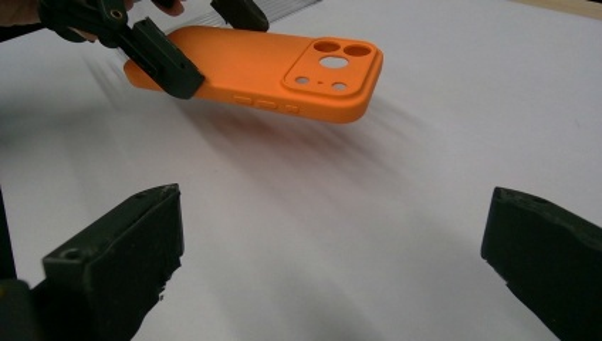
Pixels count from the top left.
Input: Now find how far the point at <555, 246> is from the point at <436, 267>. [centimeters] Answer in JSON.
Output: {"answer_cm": 9.3}
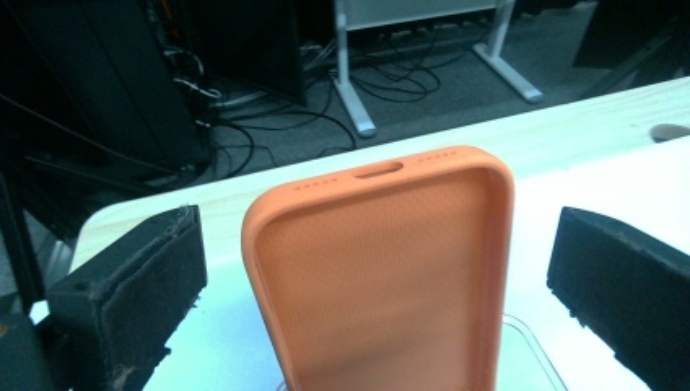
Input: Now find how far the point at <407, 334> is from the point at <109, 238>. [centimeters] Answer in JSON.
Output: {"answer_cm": 27.4}
